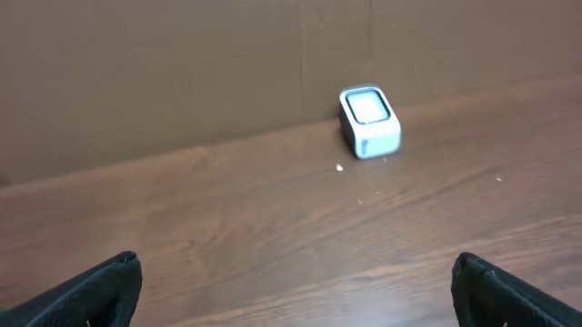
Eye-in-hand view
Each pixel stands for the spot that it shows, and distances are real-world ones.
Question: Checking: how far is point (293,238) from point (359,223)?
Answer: around 0.105 meters

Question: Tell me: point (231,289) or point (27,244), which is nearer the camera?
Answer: point (231,289)

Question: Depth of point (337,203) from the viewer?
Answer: around 0.490 meters

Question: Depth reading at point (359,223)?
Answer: around 0.456 meters

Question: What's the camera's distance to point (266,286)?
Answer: around 0.393 meters

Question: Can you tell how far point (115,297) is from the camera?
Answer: around 0.082 meters

